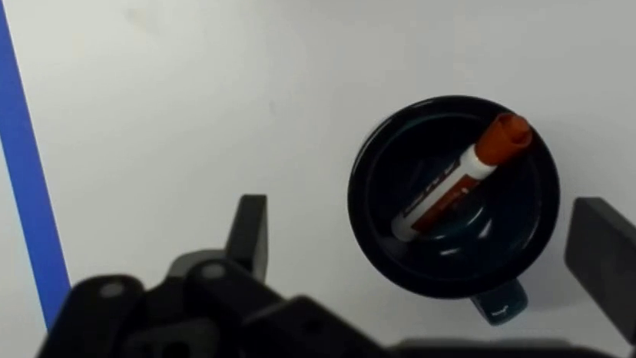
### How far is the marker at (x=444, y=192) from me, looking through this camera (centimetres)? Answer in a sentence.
The depth of the marker at (x=444, y=192) is 31.3 centimetres.

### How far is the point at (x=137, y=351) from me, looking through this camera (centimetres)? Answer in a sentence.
The depth of the point at (x=137, y=351) is 10.6 centimetres.

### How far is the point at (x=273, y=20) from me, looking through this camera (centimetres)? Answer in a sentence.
The depth of the point at (x=273, y=20) is 36.3 centimetres.

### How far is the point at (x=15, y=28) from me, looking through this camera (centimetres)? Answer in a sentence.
The depth of the point at (x=15, y=28) is 36.8 centimetres.

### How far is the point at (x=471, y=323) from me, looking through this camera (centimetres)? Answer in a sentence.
The depth of the point at (x=471, y=323) is 38.4 centimetres.

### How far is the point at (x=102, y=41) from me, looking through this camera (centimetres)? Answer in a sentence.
The depth of the point at (x=102, y=41) is 36.8 centimetres.

